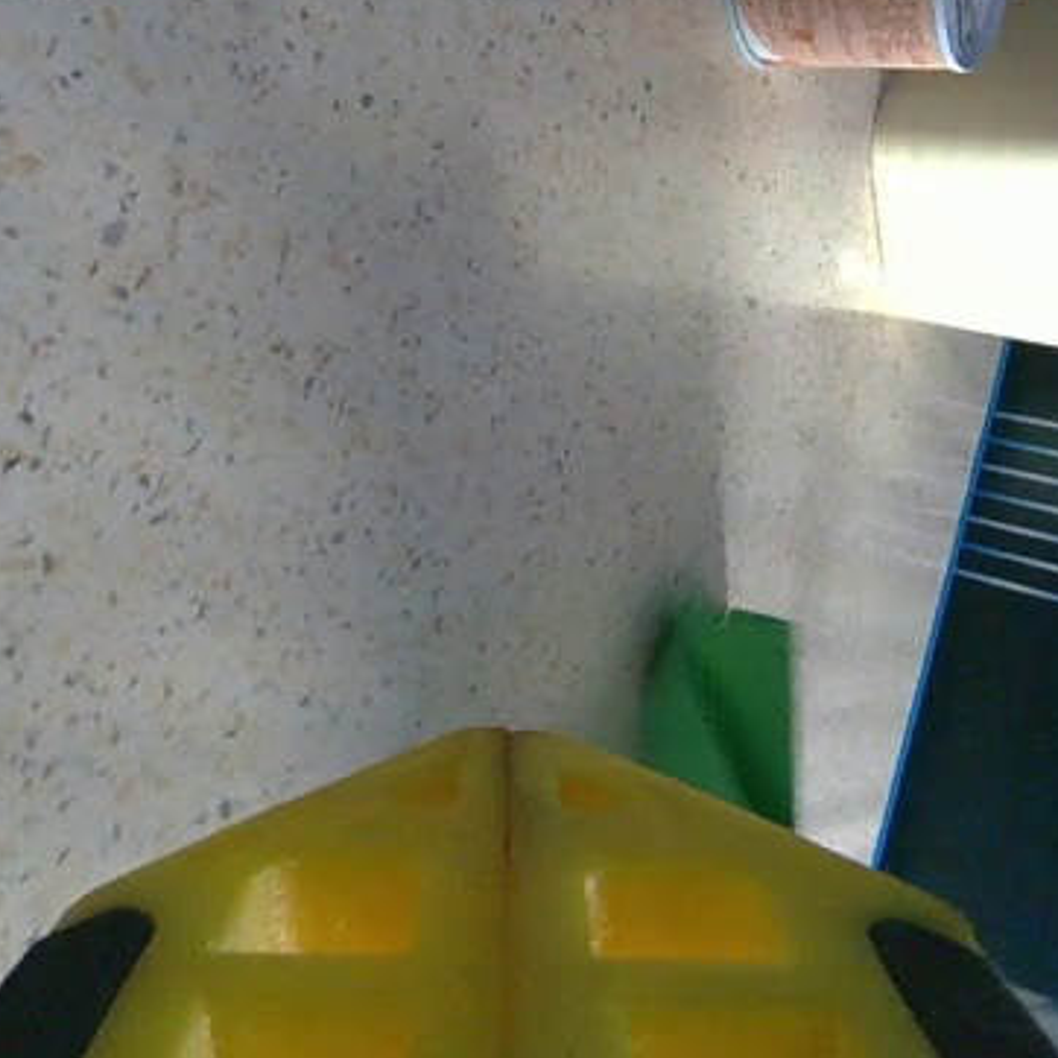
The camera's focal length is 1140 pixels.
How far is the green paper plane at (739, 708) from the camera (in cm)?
37.5
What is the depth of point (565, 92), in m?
0.278
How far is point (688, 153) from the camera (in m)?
0.335
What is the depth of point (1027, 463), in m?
0.758
